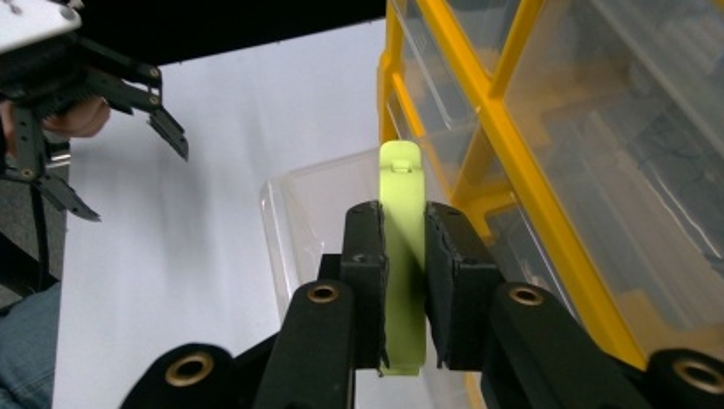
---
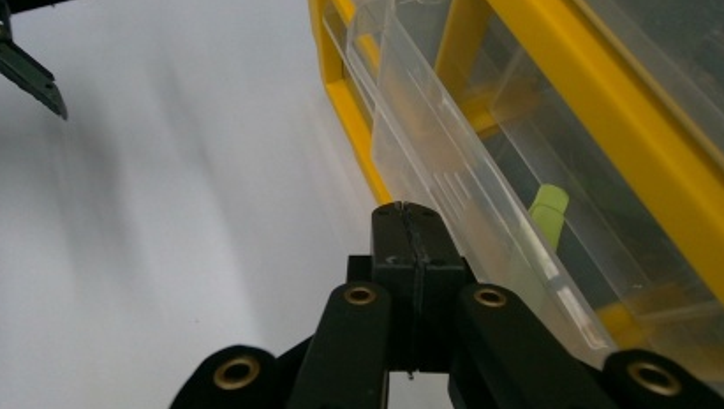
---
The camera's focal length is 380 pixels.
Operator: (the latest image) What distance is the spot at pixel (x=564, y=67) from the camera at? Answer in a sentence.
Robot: Its depth is about 0.088m.
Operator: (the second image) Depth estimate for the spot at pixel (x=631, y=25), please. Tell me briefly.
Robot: Maybe 0.078m.
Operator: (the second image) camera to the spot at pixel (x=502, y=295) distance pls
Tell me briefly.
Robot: About 0.077m.
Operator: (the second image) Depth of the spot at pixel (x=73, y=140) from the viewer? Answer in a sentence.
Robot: That's 0.319m.
